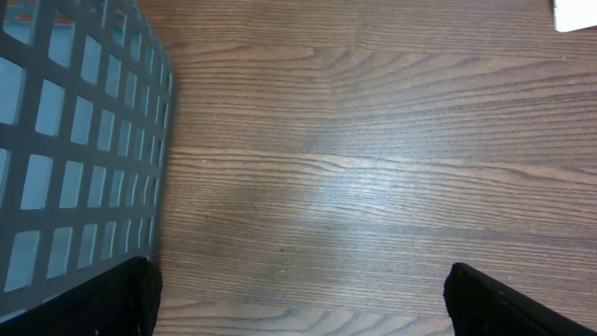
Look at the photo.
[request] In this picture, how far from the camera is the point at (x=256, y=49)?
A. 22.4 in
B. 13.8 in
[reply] B
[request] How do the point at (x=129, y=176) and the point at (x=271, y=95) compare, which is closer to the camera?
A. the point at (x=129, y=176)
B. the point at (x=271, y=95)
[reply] A
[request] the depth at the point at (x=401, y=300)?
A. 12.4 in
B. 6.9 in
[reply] A
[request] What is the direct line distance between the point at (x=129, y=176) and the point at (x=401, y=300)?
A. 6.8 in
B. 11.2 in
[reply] B
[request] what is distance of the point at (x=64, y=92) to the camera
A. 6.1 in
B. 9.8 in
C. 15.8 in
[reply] A
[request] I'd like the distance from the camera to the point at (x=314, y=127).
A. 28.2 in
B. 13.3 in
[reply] B
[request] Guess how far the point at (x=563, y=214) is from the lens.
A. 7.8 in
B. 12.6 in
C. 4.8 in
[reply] B
